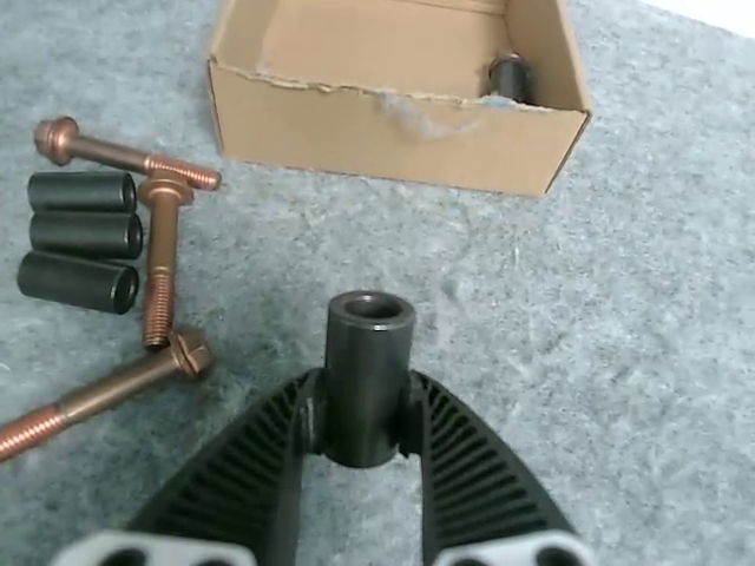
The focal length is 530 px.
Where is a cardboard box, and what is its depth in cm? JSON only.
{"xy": [362, 87], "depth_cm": 20.6}
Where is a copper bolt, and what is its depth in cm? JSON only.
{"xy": [59, 140], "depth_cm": 22.0}
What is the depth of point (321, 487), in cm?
17.3
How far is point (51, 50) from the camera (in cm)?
26.3
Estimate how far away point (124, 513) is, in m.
0.161
